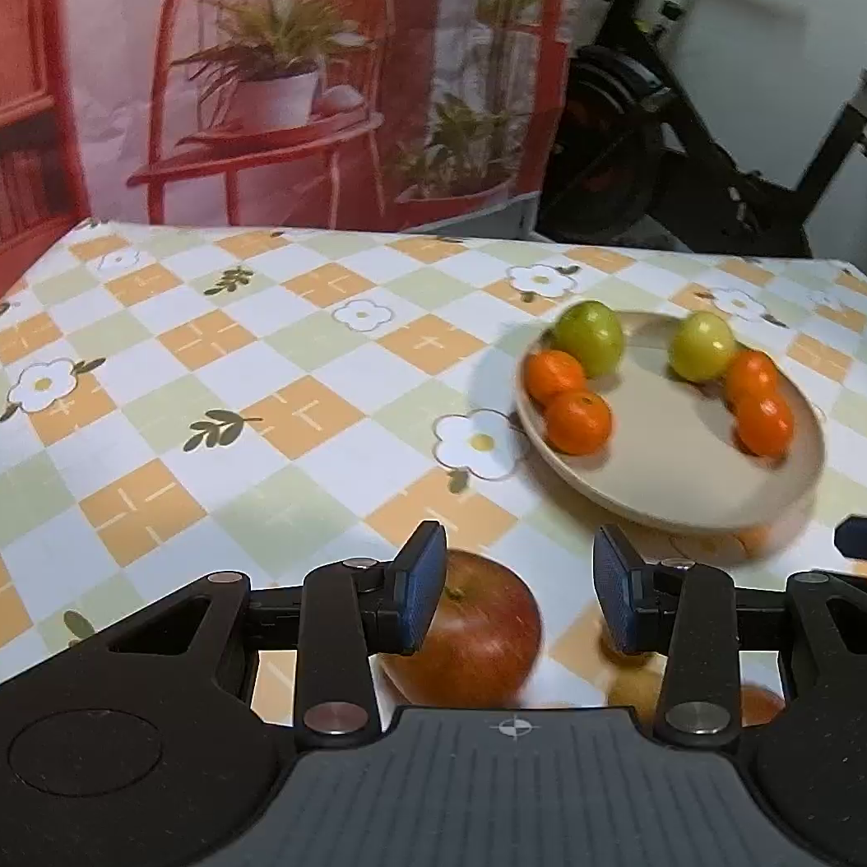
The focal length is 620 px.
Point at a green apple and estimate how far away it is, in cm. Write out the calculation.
Pixel: (591, 331)
Endpoints: (565, 311), (618, 360)
Span in pixels = sqrt((618 - 565)^2 + (360 - 311)^2) = 72 px
True span ≈ 4.5 cm
Distance from the camera = focal length * true span / span in pixels = 620 * 4.5 / 72 = 38.8 cm
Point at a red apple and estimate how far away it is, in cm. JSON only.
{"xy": [476, 657], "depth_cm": 19.4}
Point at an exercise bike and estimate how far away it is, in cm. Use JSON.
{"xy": [613, 171], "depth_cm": 139.8}
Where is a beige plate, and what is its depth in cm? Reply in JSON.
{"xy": [673, 468], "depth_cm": 34.5}
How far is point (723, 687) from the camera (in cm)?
6.5
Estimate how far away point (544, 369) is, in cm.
35.6
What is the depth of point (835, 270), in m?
0.65
